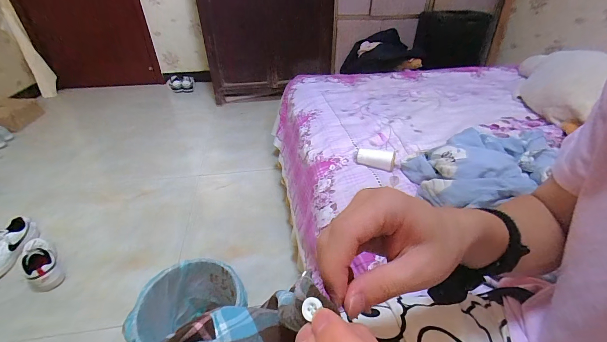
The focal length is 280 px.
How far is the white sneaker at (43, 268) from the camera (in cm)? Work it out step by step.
Opposite edges: (30, 240), (51, 290)
Real size parallel to the image plane ~ 19.9 cm
Size in the image = sqrt((51 - 30)**2 + (290 - 240)**2) = 54 px
Depth = focal length * real size / size in the image = 280 * 19.9 / 54 = 103.2 cm
